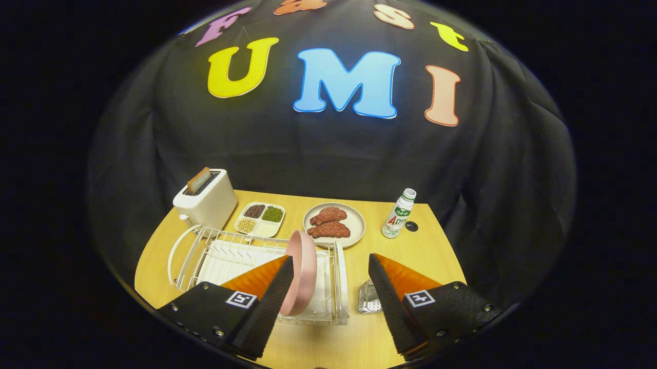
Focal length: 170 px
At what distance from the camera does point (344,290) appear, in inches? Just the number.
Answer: 9.5
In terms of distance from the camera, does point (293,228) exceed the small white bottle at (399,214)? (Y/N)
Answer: Y
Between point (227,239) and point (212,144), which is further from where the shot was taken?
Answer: point (212,144)
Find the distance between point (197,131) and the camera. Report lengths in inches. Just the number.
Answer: 19.9
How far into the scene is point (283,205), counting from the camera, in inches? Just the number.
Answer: 24.4
